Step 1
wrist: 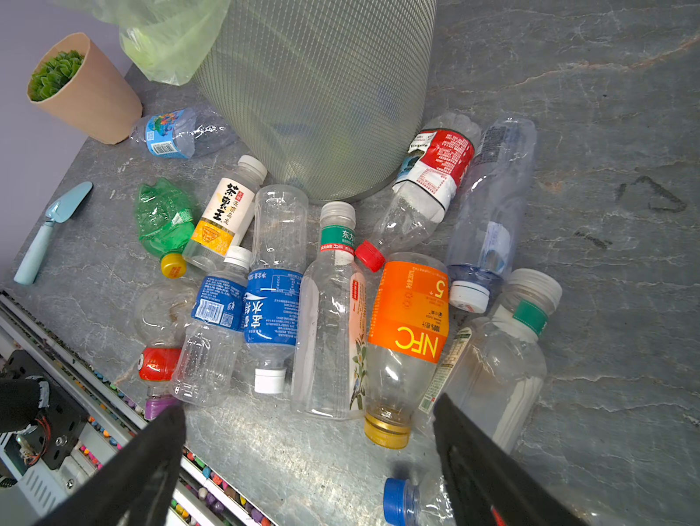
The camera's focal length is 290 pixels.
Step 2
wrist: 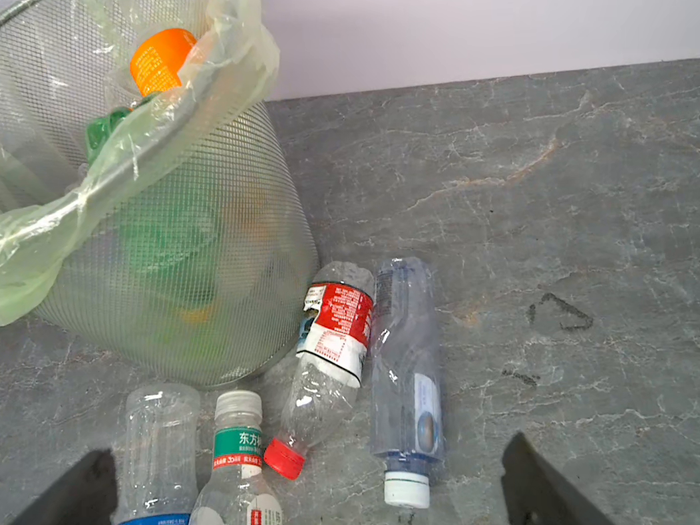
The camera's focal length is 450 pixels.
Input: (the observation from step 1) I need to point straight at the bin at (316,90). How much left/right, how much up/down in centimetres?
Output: 0.8 to the right; 9.0 up
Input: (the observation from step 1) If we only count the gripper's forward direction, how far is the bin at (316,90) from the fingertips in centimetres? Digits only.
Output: 18.0
